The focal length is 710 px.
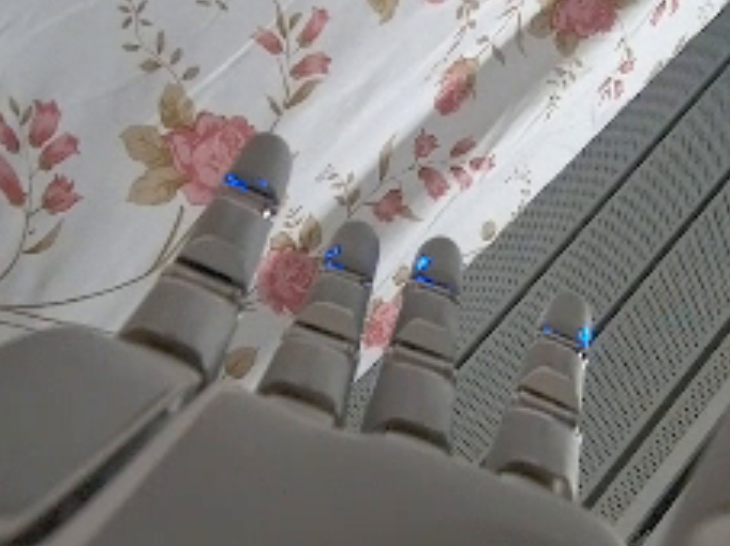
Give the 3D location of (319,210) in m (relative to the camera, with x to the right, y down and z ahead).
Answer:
(-0.029, -0.041, 0.518)

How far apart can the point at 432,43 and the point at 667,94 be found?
1334mm

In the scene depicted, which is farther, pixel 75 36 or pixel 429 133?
pixel 429 133

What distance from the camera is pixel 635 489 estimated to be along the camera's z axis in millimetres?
1144

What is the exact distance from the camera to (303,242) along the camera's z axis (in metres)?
0.526

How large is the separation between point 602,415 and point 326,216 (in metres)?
0.896

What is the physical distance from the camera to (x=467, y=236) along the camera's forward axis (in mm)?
599

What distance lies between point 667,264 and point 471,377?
0.442 metres

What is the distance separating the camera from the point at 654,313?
4.298 feet

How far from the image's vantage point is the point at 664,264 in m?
1.362

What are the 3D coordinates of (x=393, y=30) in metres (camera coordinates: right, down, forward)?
(0.022, -0.148, 0.471)

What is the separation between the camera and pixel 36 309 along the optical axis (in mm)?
446

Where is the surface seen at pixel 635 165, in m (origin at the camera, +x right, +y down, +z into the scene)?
(0.613, -0.224, 1.543)

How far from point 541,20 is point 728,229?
0.970m

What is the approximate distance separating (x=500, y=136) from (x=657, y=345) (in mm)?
866

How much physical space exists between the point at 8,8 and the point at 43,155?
0.072m

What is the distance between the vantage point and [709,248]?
52.34 inches

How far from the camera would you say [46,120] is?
1.345 ft

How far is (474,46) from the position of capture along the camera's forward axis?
523 millimetres
